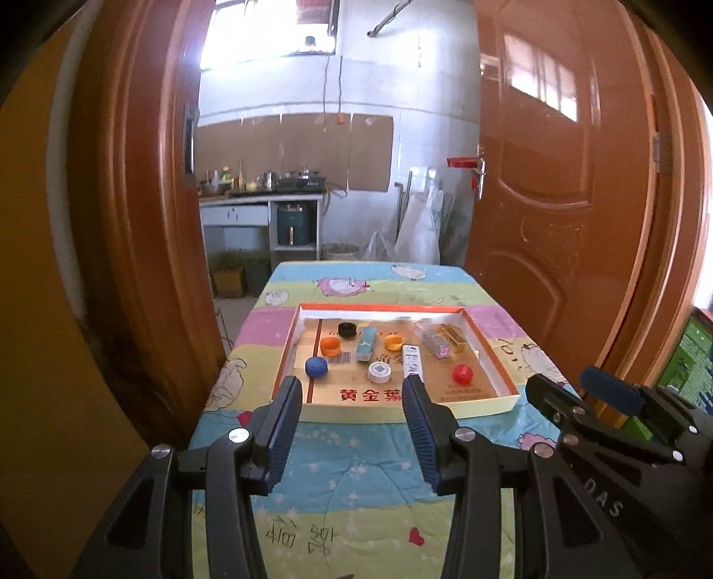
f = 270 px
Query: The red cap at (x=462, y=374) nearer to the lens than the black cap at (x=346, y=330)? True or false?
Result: true
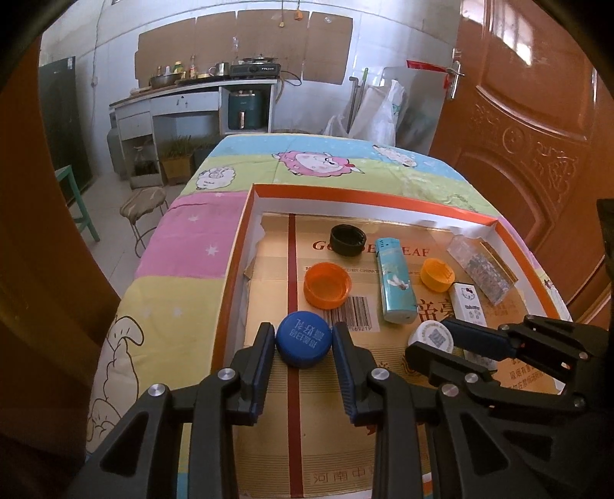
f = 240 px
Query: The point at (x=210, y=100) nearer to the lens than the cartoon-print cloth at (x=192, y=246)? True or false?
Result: false
